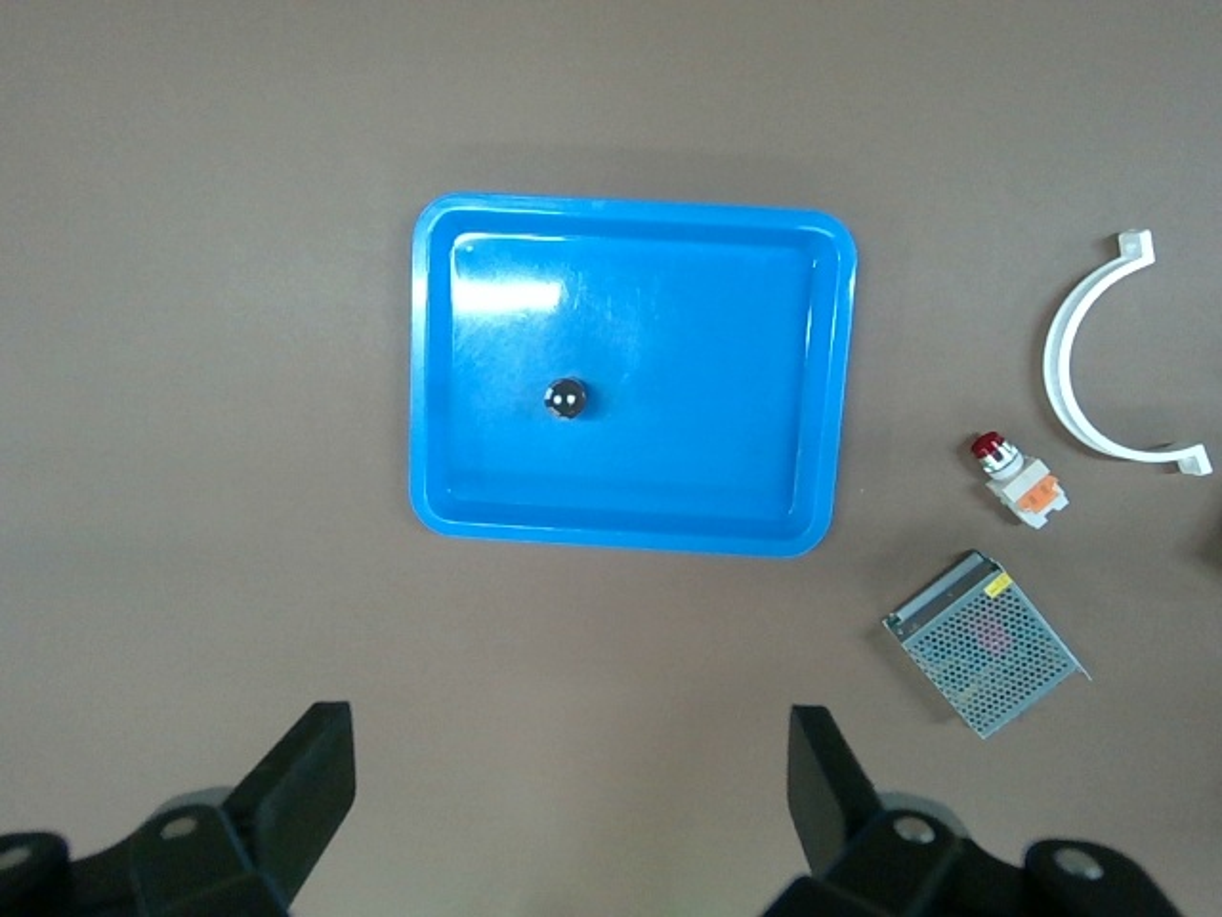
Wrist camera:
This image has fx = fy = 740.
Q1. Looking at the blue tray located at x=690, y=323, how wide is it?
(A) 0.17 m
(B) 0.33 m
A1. B

